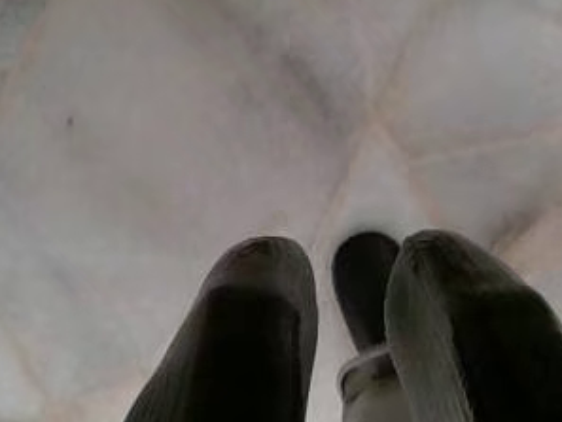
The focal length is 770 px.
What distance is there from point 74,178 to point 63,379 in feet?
0.583

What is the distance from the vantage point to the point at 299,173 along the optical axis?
660 mm

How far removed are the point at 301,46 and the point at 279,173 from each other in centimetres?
11.1

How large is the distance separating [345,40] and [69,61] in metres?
0.245

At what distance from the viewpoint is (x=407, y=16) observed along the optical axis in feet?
2.142

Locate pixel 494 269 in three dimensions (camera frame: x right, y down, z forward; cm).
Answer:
(2.3, 0.6, 8.4)

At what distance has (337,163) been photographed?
0.657m

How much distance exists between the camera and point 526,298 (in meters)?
0.078

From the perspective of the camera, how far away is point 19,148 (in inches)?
27.06

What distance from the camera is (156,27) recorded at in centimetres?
67.5

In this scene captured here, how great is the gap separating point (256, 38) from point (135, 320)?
0.267 meters

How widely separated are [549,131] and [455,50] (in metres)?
0.105

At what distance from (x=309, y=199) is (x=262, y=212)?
0.042 meters

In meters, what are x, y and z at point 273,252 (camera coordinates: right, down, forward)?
(-0.001, 0.005, 0.094)

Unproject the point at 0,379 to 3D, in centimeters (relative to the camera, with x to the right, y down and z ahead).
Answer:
(-25.0, 15.0, 68.7)

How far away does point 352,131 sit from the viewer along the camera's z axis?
2.152ft

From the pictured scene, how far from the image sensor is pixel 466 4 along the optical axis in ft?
2.128

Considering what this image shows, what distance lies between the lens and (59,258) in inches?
26.85
